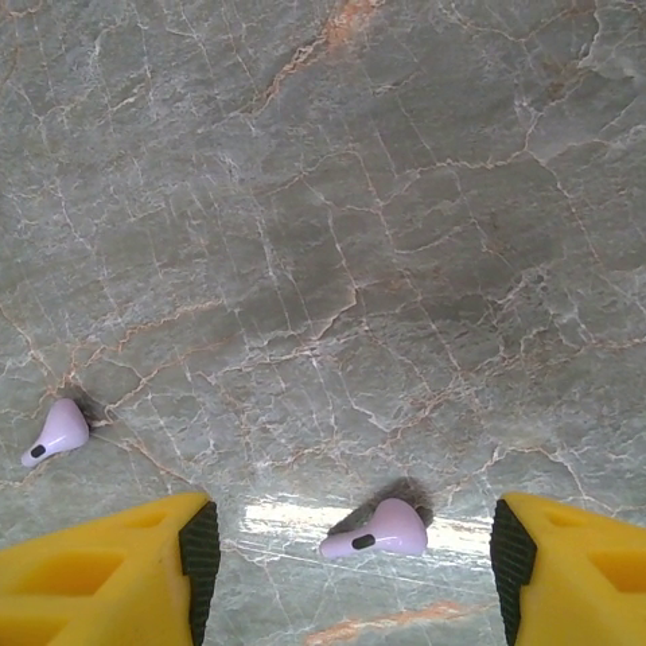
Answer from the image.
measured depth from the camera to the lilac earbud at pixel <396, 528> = 14.0 cm.
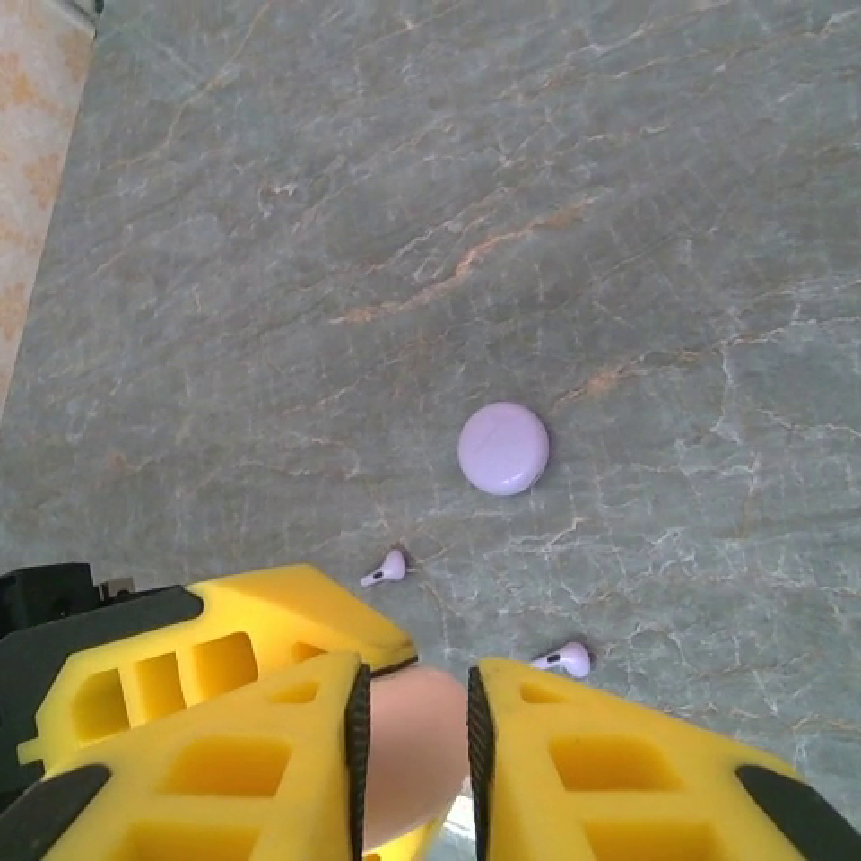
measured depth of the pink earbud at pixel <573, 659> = 33.5 cm.
